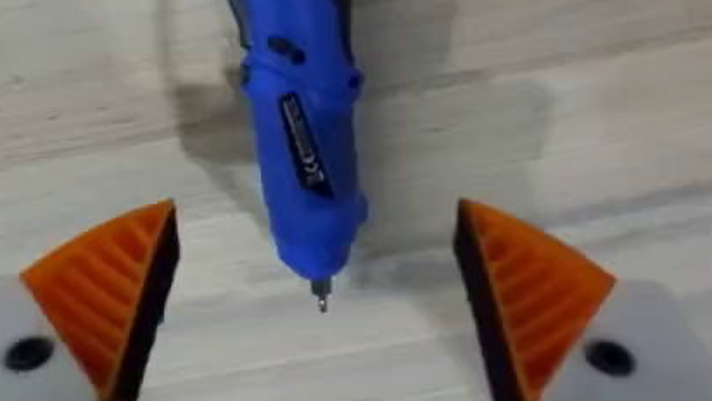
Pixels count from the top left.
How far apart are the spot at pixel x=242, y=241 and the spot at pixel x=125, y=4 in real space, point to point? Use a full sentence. The distance from the spot at pixel x=242, y=241 to the spot at pixel x=125, y=4 is 134 mm.
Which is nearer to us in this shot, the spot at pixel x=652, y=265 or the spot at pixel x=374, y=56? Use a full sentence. Between the spot at pixel x=652, y=265 and the spot at pixel x=374, y=56, the one closer to the camera is the spot at pixel x=374, y=56.
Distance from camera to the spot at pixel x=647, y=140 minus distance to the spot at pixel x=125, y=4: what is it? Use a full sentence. The distance from the camera to the spot at pixel x=647, y=140 exceeds that to the spot at pixel x=125, y=4 by 54 mm.
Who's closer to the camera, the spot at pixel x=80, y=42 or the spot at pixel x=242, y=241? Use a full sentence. Between the spot at pixel x=80, y=42 and the spot at pixel x=242, y=241, the lens is nearest to the spot at pixel x=80, y=42.
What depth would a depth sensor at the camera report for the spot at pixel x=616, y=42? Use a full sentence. Looking through the camera, the spot at pixel x=616, y=42 is about 322 mm away.
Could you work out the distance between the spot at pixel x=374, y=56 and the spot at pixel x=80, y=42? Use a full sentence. The distance of the spot at pixel x=374, y=56 from the spot at pixel x=80, y=42 is about 142 mm.
